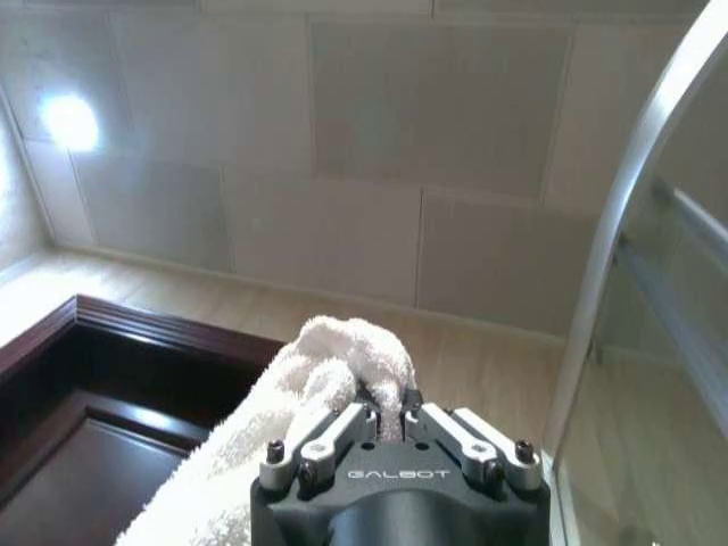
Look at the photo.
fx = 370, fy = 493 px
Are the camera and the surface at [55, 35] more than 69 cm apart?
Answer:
Yes
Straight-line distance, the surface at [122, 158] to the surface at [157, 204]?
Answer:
14.8 cm
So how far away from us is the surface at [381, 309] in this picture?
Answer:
110.4 cm
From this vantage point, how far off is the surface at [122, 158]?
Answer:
117.7 cm
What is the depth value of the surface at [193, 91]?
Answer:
103.1 cm
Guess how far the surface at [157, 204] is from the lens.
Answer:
120.3 cm
